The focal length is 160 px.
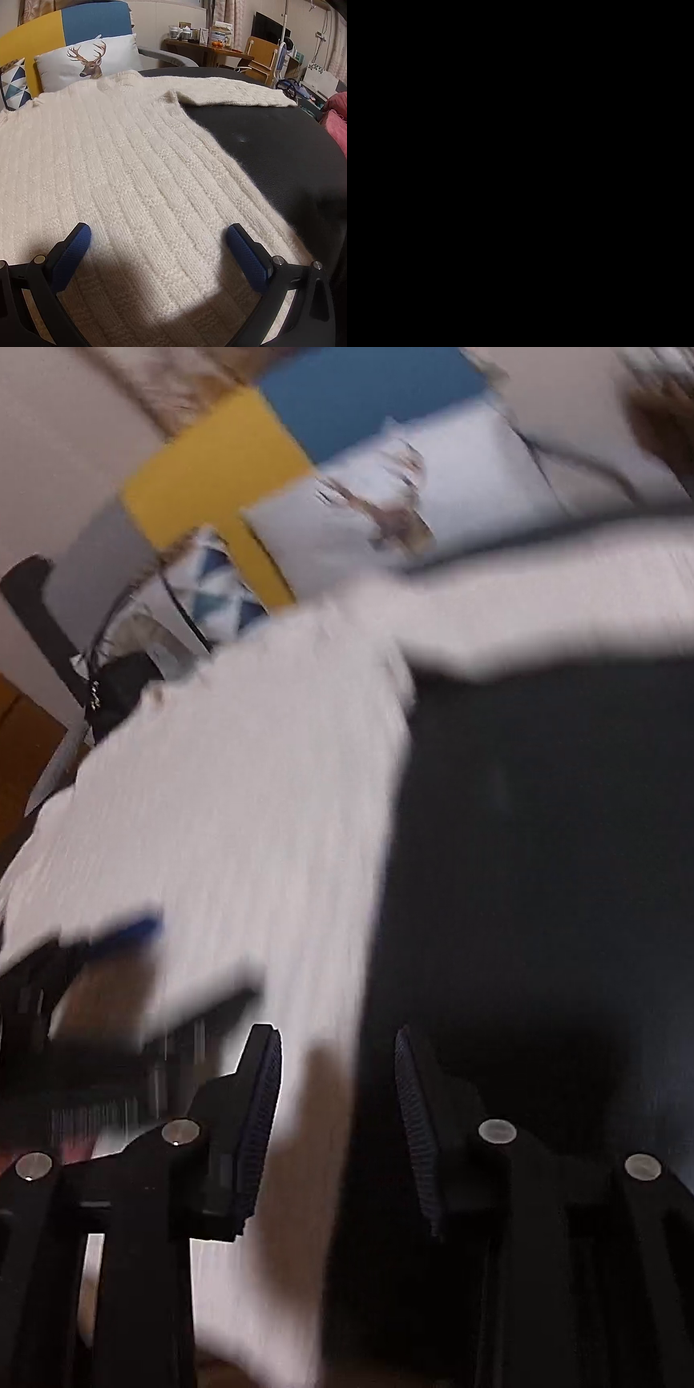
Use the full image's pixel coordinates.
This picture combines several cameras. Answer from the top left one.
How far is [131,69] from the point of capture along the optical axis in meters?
0.66

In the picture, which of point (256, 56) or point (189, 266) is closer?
point (189, 266)

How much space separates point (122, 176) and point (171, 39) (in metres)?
1.32

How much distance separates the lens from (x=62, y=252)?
6.6cm

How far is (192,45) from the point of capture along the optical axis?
2.730ft

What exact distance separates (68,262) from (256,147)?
0.22 m

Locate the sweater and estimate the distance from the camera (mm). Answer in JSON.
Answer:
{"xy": [96, 171], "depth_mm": 132}

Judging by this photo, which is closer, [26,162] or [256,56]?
[26,162]

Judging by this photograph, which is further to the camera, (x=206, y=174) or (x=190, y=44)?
(x=190, y=44)

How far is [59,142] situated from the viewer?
15.3cm

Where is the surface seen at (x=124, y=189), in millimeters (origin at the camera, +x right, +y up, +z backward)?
(-38, -12, -123)

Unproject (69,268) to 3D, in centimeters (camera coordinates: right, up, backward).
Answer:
(-5.7, -5.3, -6.7)

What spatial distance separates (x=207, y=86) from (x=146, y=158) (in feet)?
0.75

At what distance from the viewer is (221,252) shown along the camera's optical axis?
98 mm

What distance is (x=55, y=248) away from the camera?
0.223 feet

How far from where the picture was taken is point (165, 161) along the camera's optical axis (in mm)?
146

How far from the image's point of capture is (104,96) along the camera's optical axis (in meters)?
0.23

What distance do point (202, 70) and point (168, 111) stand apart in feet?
1.01
